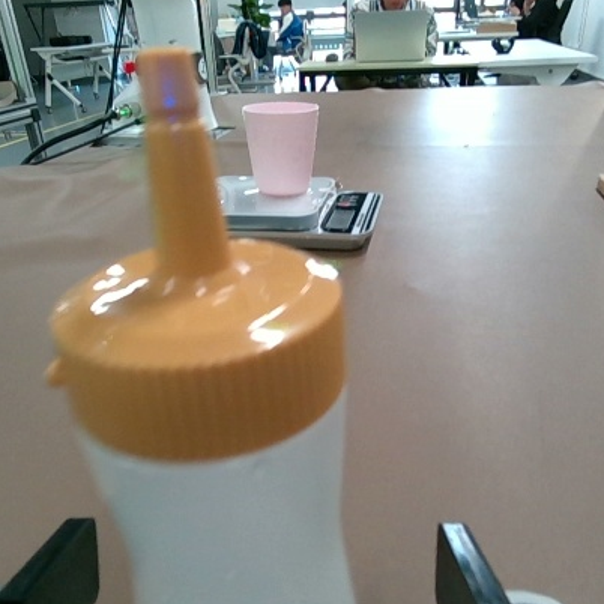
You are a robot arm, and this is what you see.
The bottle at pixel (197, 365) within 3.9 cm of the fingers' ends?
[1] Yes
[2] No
2
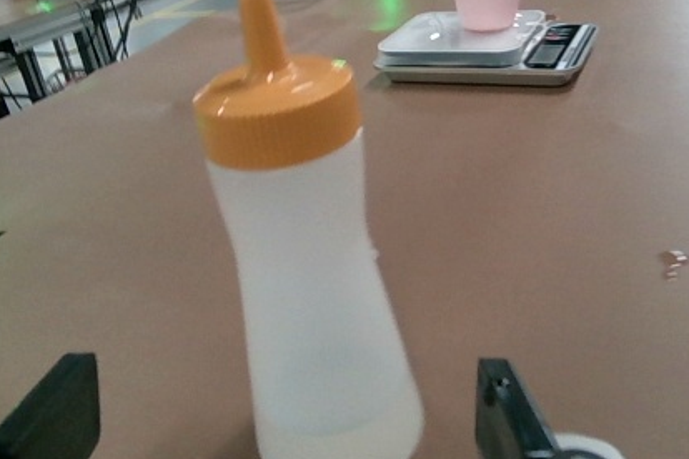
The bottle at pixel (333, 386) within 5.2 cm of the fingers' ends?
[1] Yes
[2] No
2
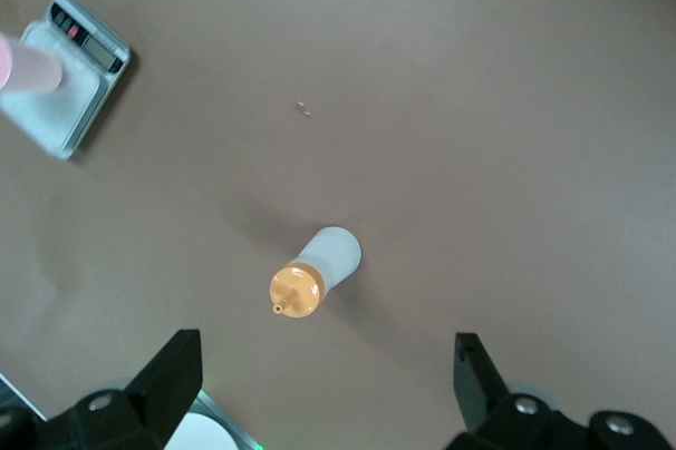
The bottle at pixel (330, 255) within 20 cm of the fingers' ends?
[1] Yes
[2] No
2
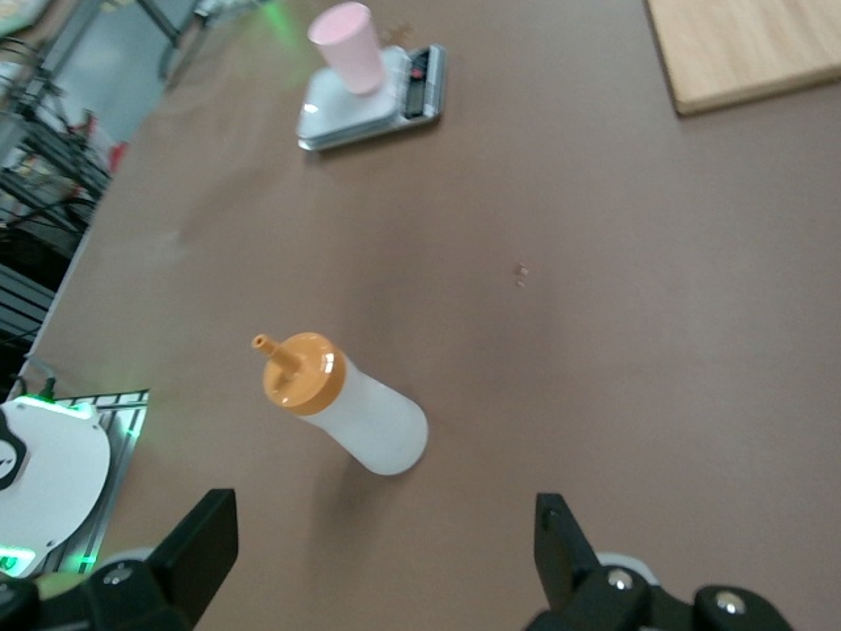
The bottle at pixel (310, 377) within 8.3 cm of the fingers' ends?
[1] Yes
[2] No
2
